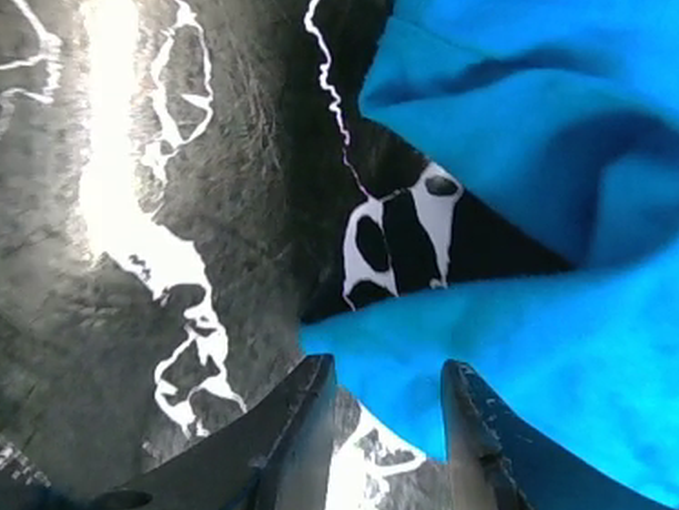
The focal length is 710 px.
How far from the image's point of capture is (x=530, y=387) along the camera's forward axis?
16.3 cm

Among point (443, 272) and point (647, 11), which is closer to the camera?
point (647, 11)

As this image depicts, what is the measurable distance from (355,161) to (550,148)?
40 mm

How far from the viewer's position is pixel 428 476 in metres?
0.188

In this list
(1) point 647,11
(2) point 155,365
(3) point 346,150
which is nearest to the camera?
(1) point 647,11

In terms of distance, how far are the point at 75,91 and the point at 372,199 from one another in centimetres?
6.2

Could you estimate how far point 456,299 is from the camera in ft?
0.502

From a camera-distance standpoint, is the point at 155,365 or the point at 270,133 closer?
the point at 270,133

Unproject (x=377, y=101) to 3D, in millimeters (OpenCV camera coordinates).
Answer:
(7, -29, 134)

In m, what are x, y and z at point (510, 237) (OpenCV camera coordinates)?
(0.039, -0.004, 0.158)

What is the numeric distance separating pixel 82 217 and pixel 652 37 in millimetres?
119

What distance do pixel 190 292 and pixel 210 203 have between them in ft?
0.072

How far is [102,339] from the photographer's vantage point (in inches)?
6.49

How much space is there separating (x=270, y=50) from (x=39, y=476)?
121mm

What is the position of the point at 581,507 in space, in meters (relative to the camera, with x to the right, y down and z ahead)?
(0.026, 0.027, 0.073)

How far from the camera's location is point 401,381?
0.541 feet

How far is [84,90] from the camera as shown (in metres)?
0.141

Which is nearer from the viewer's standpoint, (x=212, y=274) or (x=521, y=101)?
(x=521, y=101)

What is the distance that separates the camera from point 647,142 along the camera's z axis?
5.13 inches

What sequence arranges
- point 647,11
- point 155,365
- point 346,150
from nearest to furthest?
point 647,11 < point 346,150 < point 155,365

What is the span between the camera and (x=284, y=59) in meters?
0.140

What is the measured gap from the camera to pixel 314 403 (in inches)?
4.57

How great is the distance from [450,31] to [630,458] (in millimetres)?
122
